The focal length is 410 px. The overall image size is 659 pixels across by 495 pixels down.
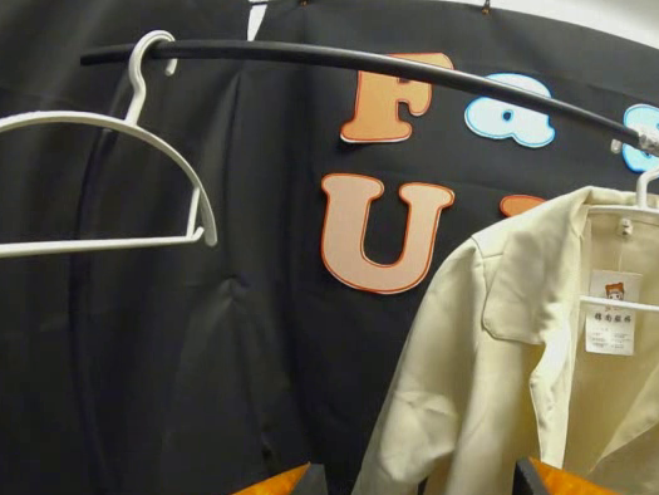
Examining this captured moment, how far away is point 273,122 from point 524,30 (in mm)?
760

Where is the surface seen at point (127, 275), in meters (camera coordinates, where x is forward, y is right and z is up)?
(0.747, -0.418, -0.052)

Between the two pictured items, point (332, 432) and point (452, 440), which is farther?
point (332, 432)

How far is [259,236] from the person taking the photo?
104.2 centimetres

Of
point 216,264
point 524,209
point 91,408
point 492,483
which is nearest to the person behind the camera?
point 492,483

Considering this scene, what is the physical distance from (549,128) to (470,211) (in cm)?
31.8

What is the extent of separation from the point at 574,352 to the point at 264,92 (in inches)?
41.24

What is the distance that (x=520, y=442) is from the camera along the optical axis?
0.973 ft

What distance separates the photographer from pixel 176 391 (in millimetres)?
847

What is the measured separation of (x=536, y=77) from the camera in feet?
2.844

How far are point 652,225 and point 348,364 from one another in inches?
32.71

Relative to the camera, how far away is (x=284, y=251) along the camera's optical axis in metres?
1.067

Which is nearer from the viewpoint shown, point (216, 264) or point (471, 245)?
point (471, 245)

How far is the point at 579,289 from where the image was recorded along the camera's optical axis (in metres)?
0.303

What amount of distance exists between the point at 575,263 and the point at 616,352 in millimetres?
110

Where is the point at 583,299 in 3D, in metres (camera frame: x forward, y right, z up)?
(0.307, 0.227, -0.051)

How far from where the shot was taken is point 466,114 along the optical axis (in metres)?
0.893

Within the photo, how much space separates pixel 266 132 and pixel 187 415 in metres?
0.835

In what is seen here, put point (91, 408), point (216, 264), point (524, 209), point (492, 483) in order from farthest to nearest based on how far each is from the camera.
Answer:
1. point (216, 264)
2. point (524, 209)
3. point (91, 408)
4. point (492, 483)

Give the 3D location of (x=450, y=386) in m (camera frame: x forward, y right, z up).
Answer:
(0.370, 0.118, -0.160)

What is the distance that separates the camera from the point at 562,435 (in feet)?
0.871

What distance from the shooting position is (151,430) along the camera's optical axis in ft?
2.469
